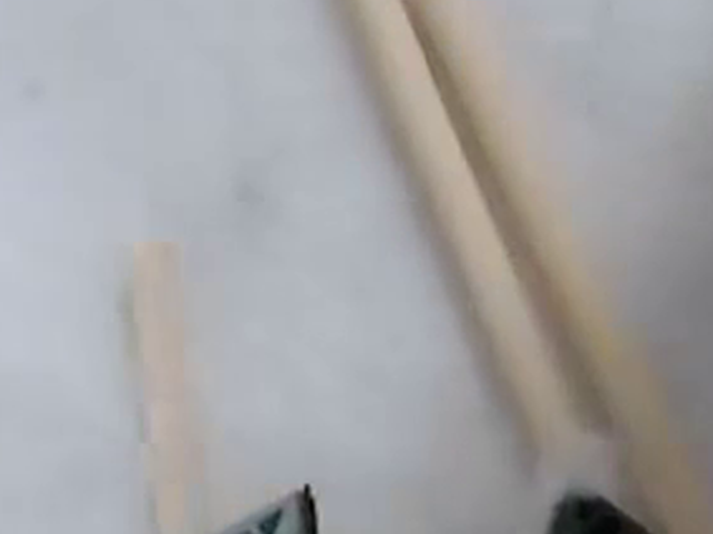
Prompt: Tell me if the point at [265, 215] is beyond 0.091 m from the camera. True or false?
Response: true

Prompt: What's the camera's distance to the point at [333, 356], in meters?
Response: 0.135 m

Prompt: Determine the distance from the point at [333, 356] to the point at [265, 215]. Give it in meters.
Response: 0.019 m

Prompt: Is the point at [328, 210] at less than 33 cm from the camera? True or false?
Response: true

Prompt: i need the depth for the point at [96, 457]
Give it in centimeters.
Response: 13.8 cm

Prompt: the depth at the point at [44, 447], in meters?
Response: 0.139 m

